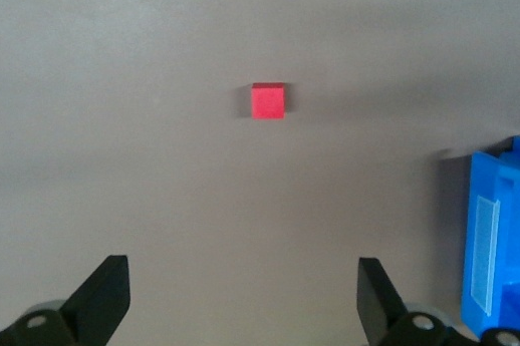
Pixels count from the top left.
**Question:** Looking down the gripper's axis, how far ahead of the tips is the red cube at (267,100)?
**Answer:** 26.2 centimetres

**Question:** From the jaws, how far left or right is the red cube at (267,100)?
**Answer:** 0.7 centimetres to the right

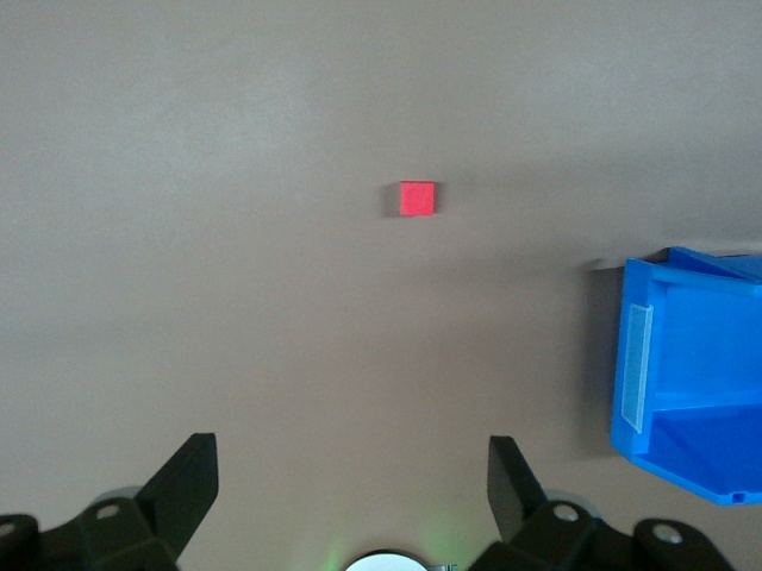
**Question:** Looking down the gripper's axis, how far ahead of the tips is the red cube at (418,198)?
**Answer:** 34.2 centimetres

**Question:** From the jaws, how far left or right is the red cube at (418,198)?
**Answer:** 4.6 centimetres to the right

